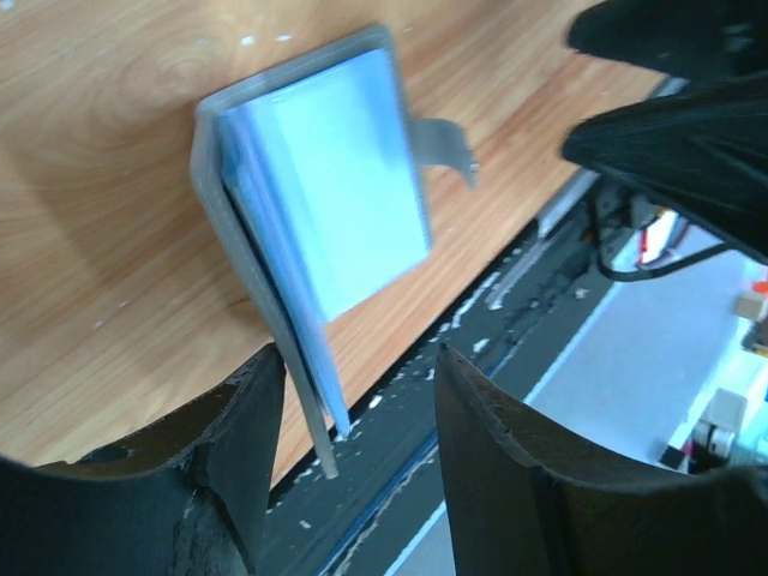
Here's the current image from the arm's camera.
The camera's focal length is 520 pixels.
[request] how far do the fingers have to go forward to get to the card holder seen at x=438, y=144
[reply] It's 11.5 cm.
[request] Looking at the image, how far left or right of the fingertips is the card holder?
[reply] Estimate: 3.4 cm to the right.
